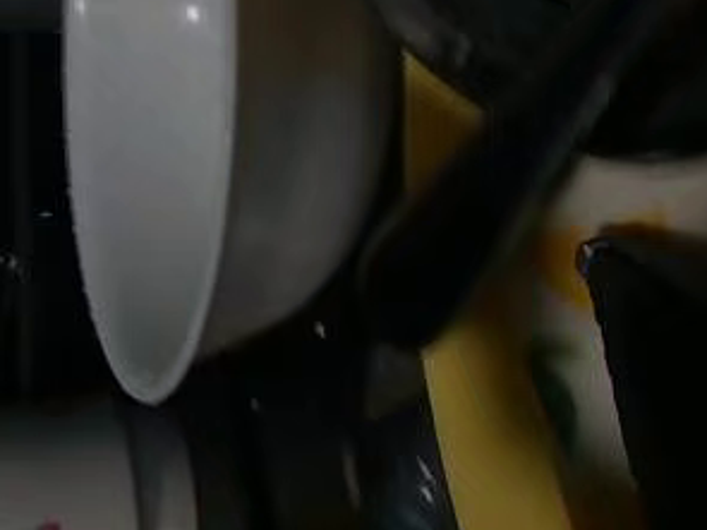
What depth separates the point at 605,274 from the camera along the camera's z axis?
0.094 meters

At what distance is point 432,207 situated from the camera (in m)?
0.103

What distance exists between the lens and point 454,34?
0.385ft

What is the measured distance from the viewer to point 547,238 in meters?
0.118

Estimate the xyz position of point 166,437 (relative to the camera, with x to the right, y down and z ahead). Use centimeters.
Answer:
(-7.2, 6.5, 37.6)

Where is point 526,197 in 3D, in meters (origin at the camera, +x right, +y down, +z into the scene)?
(0.017, -0.007, 0.099)

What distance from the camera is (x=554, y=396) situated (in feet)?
0.389

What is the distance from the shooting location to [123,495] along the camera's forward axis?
0.364m

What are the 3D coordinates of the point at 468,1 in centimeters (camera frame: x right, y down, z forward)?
(1.3, -3.1, 11.3)

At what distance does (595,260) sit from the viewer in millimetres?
94

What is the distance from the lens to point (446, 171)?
0.102 metres

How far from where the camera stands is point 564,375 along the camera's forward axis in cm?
11.7
